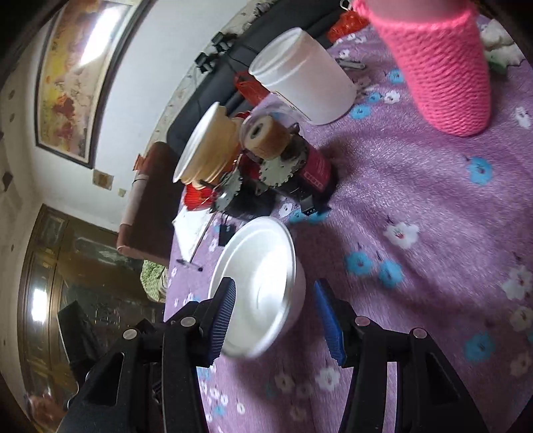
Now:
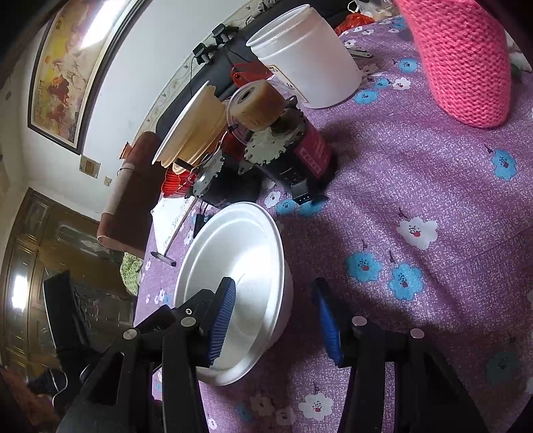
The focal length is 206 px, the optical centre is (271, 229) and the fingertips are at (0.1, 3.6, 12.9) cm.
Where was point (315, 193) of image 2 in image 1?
[320, 205]
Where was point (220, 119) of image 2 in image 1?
[232, 137]
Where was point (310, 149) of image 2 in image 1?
[312, 170]
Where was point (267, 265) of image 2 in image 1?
[283, 265]
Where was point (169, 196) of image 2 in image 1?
[192, 210]
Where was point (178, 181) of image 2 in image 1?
[198, 195]
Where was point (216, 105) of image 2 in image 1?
[227, 124]
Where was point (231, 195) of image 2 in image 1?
[250, 208]
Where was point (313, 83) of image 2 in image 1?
[313, 105]
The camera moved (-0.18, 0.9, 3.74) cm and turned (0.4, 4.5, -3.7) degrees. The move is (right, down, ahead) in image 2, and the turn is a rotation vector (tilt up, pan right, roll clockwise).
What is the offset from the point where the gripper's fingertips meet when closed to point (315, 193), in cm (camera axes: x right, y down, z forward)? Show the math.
Match in image 1: (320, 205)
Lens distortion: small
Without the rotation = (320, 205) rotated by (-0.4, -4.5, 3.7) degrees = (305, 209)
Parallax in y = 209 - 193 = 16 px
Pixels from centre = 209 - 229 = -20 px
Depth = (focal length × move down - pixels from centre × move ahead) / parallax = (206 × 0.9 - (-20) × 3.74) / 16 = (185.4 - (-74.8)) / 16 = 260.2 / 16 = 16.3 cm
Right of the camera ≈ 3.6 cm
Down from the camera ≈ -2.9 cm
Offset = (right, down, depth) - fingertips = (3.6, -2.9, 16.3) - (0.1, 3.6, 12.9) = (3.5, -6.5, 3.4) cm
Between the fingers? no
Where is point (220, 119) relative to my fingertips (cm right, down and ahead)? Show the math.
Match in image 1: (232, 137)
Lens distortion: too large to triangulate
Depth ≈ 23.3 cm
Right of the camera ≈ -6.6 cm
Down from the camera ≈ -14.3 cm
Offset = (right, down, depth) - fingertips = (-6.6, -14.3, 23.3) - (0.1, 3.6, 12.9) = (-6.7, -17.9, 10.4) cm
Between the fingers? no
